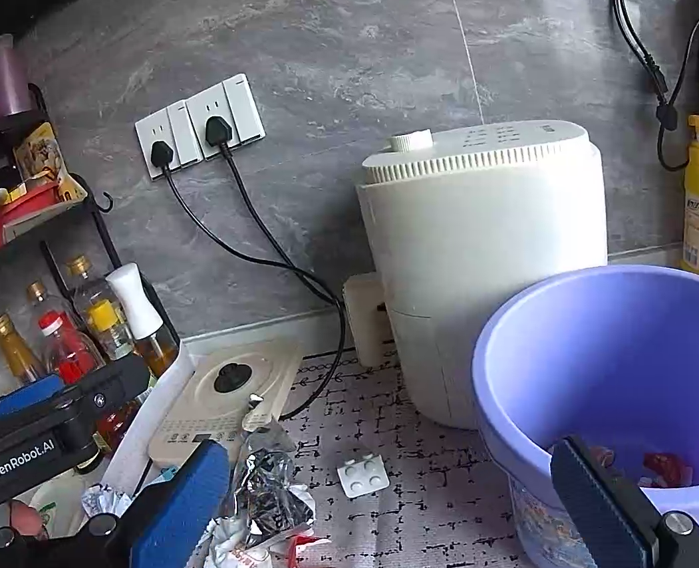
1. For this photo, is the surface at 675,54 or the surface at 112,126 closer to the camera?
surface at 675,54
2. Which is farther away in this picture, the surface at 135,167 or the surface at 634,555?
surface at 135,167
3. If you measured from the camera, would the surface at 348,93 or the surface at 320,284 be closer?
surface at 348,93
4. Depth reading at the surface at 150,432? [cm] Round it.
49
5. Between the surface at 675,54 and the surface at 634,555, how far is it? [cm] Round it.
60
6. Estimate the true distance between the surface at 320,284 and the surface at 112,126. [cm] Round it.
39
